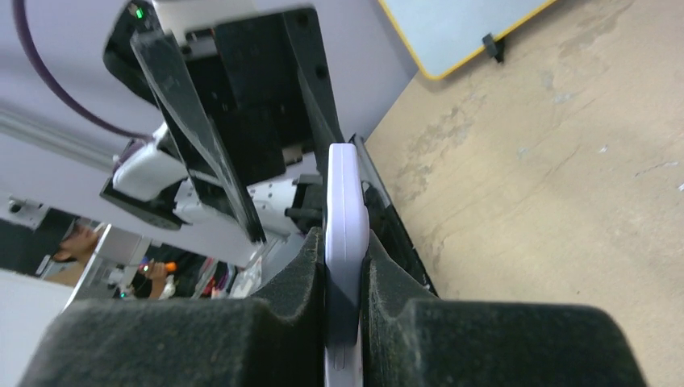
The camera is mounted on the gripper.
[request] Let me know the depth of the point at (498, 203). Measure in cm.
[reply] approx. 39.2 cm
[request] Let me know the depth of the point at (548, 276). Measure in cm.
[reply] approx. 31.4 cm
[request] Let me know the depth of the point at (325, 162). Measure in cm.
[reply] approx. 20.8 cm
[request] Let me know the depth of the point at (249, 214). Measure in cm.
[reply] approx. 16.5 cm
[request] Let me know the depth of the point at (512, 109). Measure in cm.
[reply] approx. 42.8 cm
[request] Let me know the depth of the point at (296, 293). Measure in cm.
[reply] approx. 7.9 cm
